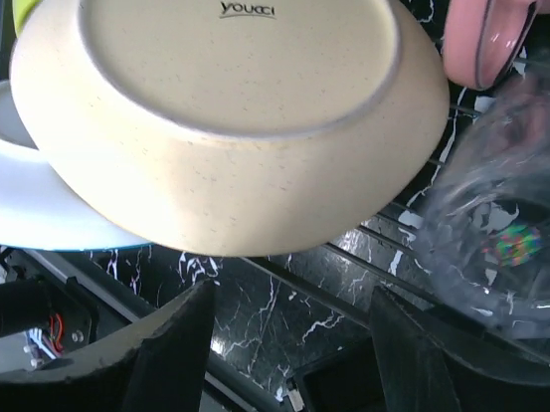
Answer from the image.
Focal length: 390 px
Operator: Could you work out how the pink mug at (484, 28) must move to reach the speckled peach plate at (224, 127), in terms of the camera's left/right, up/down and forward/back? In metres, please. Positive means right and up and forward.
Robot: [-0.107, -0.052, -0.028]
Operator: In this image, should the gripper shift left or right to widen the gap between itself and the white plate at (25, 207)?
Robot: right
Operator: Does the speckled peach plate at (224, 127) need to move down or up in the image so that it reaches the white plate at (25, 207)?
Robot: down
